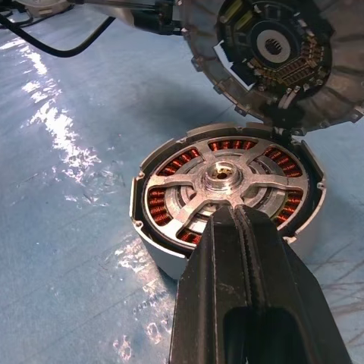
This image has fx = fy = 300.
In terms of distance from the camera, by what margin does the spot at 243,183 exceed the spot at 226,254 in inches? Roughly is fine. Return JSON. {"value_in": 3}
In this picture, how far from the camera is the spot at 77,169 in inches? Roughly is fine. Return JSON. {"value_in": 9}
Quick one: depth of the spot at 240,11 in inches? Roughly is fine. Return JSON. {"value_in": 5}
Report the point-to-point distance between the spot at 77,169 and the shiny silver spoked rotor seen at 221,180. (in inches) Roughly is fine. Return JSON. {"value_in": 5}
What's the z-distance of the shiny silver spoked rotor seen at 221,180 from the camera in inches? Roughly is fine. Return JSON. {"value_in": 6}
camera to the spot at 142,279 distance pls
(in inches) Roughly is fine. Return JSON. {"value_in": 6}
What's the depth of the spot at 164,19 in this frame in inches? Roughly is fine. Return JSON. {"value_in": 7}
